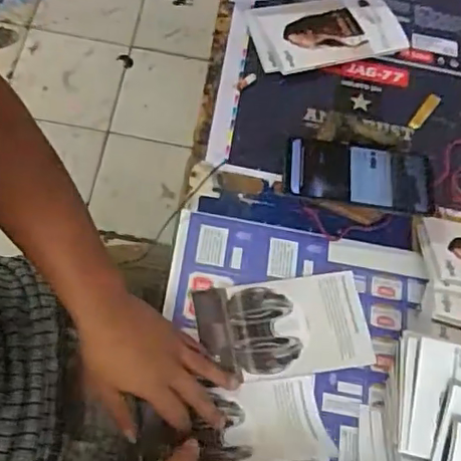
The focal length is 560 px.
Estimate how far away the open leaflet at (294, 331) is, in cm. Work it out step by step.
Endpoints: (198, 337), (365, 316)
Physical size ≈ 17.5 cm
Size in the image = sqrt((365 - 198)^2 + (337 - 316)^2) = 168 px
Distance = focal length * physical size / size in the image = 560 * 17.5 / 168 = 58.3 cm
